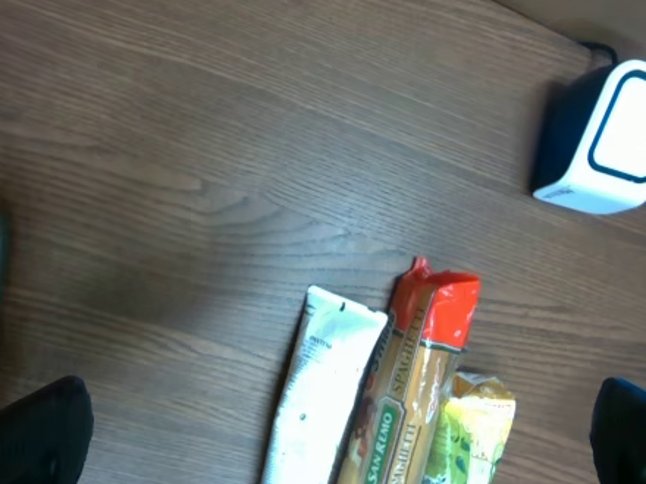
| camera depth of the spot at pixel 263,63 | 16 inches. |
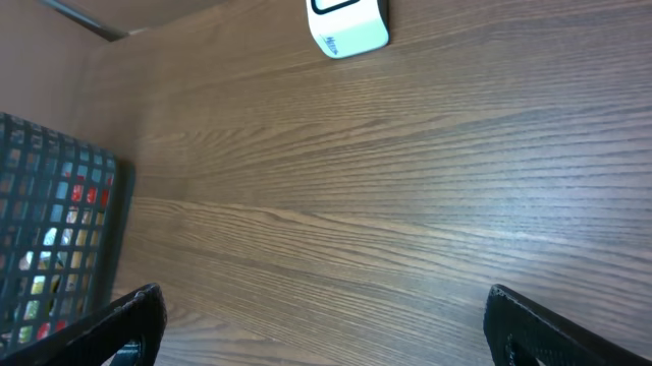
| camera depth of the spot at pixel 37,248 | 19 inches. |
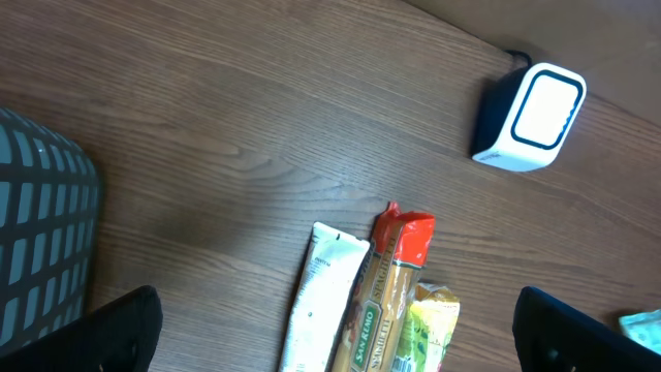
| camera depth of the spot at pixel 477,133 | 18 inches. |
